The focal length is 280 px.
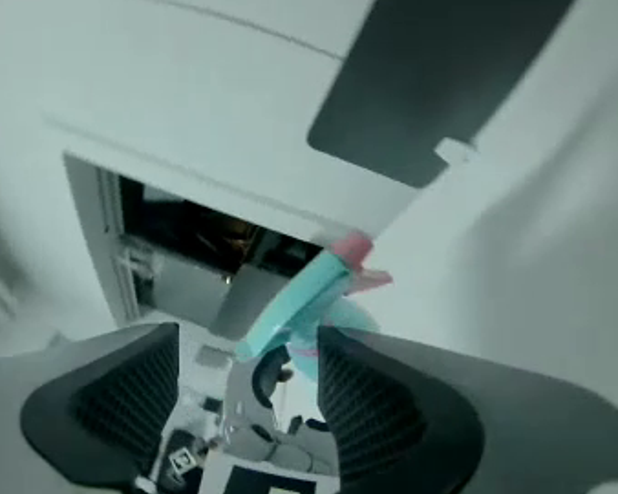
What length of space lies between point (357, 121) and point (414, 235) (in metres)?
0.240

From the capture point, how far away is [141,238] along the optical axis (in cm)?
132.5

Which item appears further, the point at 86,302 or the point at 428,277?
the point at 86,302

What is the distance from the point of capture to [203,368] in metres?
2.236

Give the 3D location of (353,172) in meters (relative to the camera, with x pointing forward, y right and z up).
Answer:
(0.731, 0.124, 0.194)

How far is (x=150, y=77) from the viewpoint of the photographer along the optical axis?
51.6 centimetres

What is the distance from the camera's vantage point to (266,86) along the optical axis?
21.58 inches

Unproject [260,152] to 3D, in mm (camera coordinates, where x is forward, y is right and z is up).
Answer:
(688, -123, 246)

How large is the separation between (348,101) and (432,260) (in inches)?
11.01

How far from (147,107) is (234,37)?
1.026 ft

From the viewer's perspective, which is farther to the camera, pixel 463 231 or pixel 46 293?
pixel 46 293

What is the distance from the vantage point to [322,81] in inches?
21.26

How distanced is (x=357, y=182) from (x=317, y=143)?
367mm

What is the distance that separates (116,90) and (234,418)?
77.6 cm

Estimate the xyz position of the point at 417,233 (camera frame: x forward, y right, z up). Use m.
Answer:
(0.503, 0.196, 0.020)

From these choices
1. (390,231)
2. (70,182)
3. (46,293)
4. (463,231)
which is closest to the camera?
(463,231)

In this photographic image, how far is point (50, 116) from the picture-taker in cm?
57.7

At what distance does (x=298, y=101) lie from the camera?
576 mm

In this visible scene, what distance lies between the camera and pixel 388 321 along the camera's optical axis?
20.17 inches

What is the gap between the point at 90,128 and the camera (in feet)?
2.042

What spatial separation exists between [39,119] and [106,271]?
3.479ft

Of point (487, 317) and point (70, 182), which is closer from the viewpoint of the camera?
point (487, 317)

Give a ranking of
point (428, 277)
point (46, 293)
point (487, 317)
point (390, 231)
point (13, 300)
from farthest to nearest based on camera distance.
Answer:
point (46, 293), point (13, 300), point (390, 231), point (428, 277), point (487, 317)
